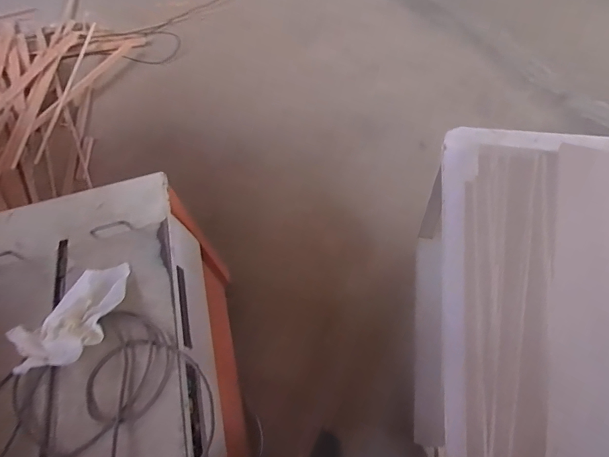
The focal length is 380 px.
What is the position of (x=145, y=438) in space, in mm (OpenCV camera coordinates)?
(-293, 392, 745)

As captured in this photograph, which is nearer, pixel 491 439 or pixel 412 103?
pixel 491 439

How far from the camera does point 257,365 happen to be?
1349 mm

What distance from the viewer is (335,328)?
4.524 feet

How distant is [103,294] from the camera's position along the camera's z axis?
0.884 m

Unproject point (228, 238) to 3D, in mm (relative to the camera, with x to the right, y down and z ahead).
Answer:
(-483, 67, 2541)

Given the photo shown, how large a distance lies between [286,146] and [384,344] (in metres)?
1.507

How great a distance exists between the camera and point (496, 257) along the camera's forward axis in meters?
0.712

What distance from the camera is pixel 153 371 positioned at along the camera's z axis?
2.655 feet

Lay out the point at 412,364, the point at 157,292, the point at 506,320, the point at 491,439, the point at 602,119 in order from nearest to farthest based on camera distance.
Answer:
the point at 491,439 → the point at 506,320 → the point at 157,292 → the point at 412,364 → the point at 602,119

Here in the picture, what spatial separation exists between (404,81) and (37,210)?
7.474 ft

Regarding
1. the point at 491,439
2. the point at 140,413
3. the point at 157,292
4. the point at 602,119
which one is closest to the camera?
the point at 491,439

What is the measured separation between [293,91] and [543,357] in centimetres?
217.1

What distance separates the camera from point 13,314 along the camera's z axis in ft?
3.128

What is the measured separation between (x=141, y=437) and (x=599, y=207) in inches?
38.41

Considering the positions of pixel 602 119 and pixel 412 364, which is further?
pixel 602 119

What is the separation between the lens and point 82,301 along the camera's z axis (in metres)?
0.865

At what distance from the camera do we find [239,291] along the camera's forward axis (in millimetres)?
2562

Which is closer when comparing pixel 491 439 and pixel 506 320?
pixel 491 439

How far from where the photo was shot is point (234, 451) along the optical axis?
1.144 metres

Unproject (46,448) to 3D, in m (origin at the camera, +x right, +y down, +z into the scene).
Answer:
(-0.470, 0.405, 0.749)

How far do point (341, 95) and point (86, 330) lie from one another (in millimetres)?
2125

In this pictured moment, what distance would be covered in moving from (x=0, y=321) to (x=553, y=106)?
9.516ft
